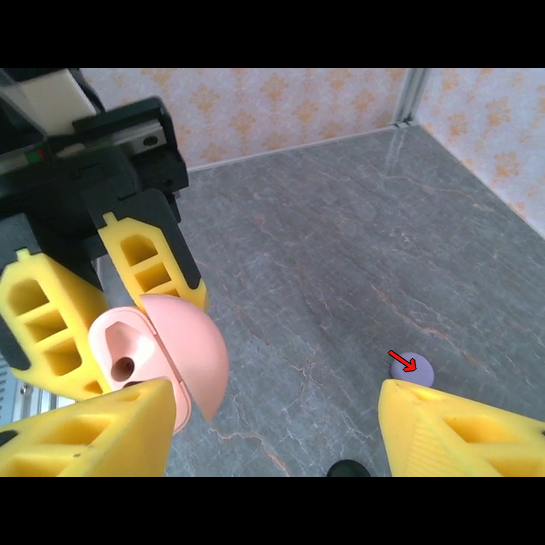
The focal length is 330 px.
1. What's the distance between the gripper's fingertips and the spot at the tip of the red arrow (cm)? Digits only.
35.9
